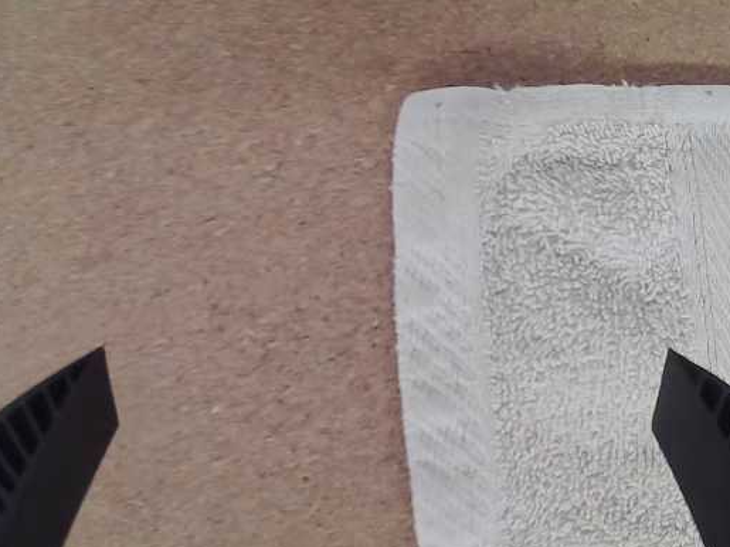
[request] Could you tell me how far apart the surface at <194, 95> and the surface at <710, 267> really are? Use mm. Reply in plain English.
[reply] A string stretched from the surface at <194, 95> to the surface at <710, 267> would measure 121 millimeters.
[request] Check whether the distance from the camera to the surface at <682, 228> exceeds 350 millimeters.
[reply] No
[request] I'd like the distance from the camera to the surface at <189, 486>. Use mm. Reply in plain English.
[reply] The depth of the surface at <189, 486> is 163 millimeters.
[request] the camera and the surface at <536, 116> more than 200 millimeters apart?
[reply] No
